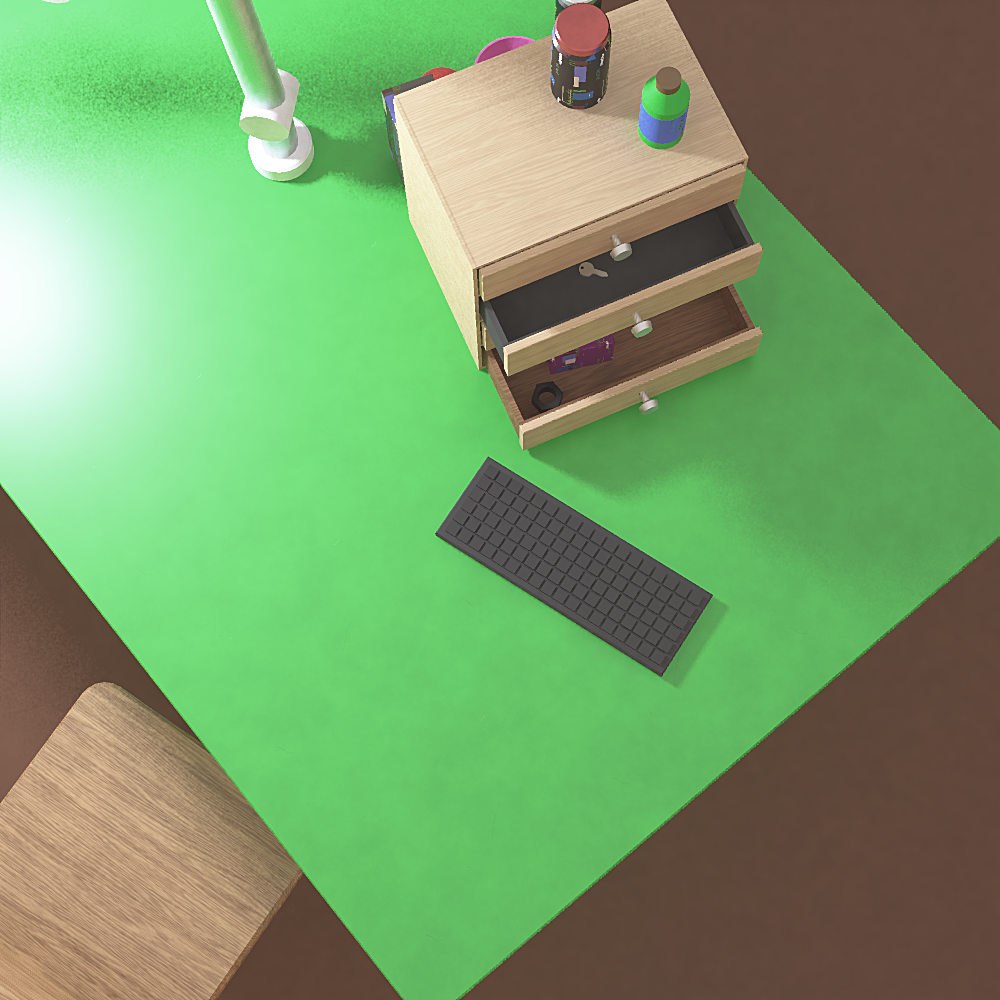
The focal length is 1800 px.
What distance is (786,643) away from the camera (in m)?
2.382

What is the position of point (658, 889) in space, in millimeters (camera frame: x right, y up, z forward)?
(275, -676, 3116)

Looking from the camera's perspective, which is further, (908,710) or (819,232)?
(819,232)

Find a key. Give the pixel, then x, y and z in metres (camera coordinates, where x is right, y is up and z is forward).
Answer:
(590, 270), at (0.118, 0.299, 2.340)

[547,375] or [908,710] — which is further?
[908,710]

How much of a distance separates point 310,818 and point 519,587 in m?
0.408

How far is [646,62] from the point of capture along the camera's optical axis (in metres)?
2.242

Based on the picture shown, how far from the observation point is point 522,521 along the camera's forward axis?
2.416 m

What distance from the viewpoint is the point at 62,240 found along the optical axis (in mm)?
2559

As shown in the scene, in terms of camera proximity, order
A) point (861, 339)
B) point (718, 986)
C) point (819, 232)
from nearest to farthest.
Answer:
1. point (861, 339)
2. point (718, 986)
3. point (819, 232)

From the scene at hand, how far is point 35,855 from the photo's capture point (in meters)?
2.690

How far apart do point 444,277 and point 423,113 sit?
28.5 centimetres

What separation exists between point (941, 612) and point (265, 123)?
1.558 meters

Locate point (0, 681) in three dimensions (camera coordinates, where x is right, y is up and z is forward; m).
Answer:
(-0.899, -0.327, 3.233)

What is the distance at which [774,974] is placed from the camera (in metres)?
3.074

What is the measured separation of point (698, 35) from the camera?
11.778ft

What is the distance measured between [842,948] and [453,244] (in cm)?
152.4

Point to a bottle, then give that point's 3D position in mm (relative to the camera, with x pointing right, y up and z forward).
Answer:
[664,109], at (194, 461, 2120)

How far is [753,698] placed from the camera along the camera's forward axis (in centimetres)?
236.1
